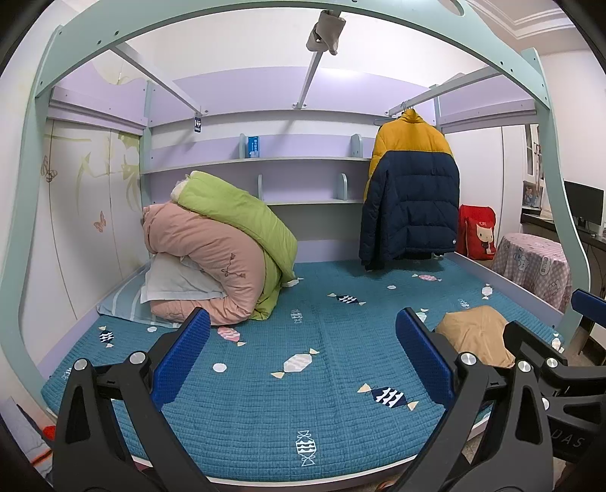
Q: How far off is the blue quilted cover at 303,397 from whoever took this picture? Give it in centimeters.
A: 52.2 cm
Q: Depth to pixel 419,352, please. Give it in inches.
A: 3.4 in
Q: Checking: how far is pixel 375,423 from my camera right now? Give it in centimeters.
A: 42.1 cm
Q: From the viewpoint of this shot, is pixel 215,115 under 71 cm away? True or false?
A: false
